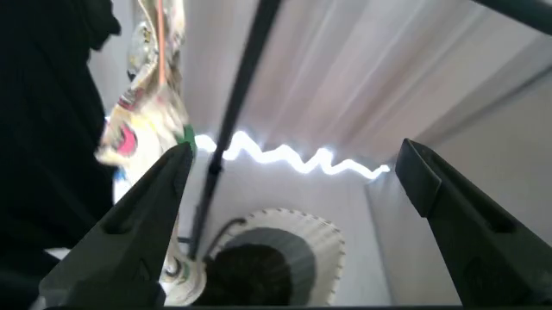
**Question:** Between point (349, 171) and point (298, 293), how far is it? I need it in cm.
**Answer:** Approximately 80.7 centimetres.

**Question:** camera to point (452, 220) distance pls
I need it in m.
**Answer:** Approximately 0.146 metres.

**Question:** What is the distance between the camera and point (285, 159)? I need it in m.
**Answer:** Approximately 1.469 metres.

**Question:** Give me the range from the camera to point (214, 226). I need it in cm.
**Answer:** Approximately 117.7 centimetres.

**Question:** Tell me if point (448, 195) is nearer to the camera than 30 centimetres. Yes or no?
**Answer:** Yes.

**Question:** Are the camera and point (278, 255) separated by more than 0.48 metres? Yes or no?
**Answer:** Yes.

